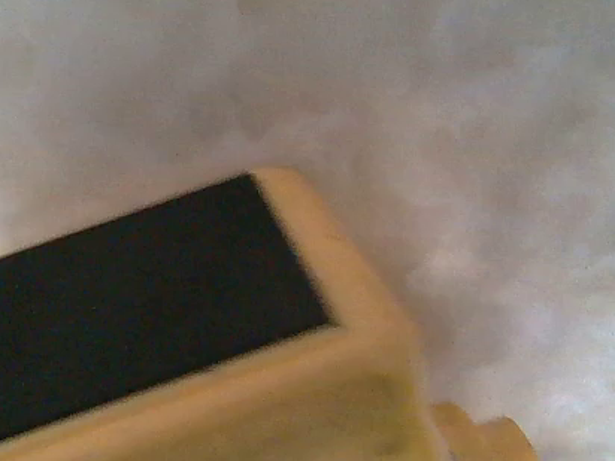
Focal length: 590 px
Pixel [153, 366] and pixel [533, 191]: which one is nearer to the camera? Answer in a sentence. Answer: Pixel [153, 366] sits closer.
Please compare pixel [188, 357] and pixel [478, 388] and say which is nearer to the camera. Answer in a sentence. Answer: Pixel [188, 357] is the nearer one.
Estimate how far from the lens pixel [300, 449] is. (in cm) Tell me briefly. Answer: Maybe 6.0 centimetres.
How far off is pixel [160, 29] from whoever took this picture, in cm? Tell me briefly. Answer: Roughly 8.0 centimetres.
